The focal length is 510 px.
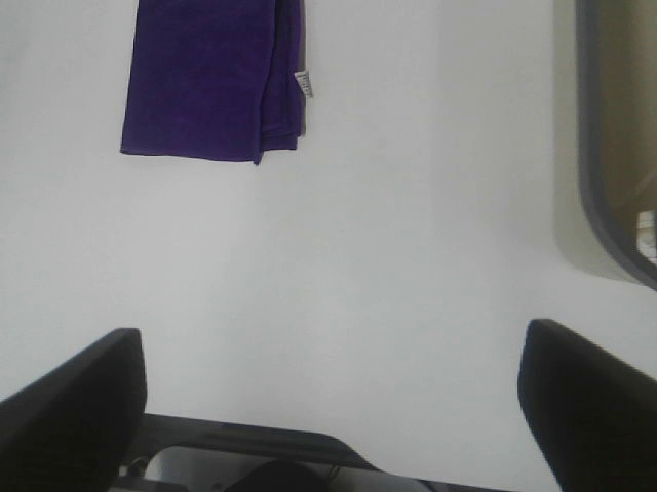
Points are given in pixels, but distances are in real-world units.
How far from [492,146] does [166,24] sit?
0.331 m

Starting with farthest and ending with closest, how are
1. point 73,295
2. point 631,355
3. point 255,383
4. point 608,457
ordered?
point 73,295 → point 255,383 → point 631,355 → point 608,457

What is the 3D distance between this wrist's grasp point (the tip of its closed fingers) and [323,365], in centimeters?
32.1

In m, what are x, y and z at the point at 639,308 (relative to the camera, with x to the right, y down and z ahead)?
(0.225, 0.058, 0.376)

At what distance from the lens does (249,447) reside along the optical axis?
439 millimetres

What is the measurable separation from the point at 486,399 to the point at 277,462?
0.179 m

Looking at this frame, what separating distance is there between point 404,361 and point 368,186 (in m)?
0.148

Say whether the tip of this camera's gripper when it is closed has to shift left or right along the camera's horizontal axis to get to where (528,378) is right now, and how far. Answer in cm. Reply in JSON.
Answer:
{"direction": "right", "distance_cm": 4.5}

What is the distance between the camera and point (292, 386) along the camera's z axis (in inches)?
17.14

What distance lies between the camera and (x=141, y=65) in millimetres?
507

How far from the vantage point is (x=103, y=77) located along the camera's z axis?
0.521m

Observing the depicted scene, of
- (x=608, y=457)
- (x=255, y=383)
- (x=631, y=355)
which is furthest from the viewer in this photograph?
(x=255, y=383)

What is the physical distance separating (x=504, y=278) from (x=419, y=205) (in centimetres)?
8.8

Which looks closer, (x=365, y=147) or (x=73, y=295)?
(x=365, y=147)

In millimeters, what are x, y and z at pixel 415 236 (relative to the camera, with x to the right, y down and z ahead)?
(71, 6, 424)

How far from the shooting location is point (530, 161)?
1.341 feet

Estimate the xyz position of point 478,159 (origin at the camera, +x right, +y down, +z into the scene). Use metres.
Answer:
(0.122, -0.056, 0.419)

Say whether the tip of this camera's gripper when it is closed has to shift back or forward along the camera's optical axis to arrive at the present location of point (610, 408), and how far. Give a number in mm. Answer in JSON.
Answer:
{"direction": "back", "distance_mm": 33}

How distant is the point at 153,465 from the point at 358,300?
0.778 ft

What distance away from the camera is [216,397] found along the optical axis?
17.77 inches

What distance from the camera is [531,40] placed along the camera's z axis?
42.1cm

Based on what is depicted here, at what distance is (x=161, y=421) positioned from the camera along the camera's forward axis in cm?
46.2

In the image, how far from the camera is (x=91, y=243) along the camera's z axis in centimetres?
50.1

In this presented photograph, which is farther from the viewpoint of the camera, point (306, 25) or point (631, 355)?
point (306, 25)

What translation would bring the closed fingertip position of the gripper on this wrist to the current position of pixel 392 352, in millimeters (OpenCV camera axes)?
(52, 69, 297)

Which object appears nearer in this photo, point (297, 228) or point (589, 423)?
point (589, 423)

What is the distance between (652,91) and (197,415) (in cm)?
44.5
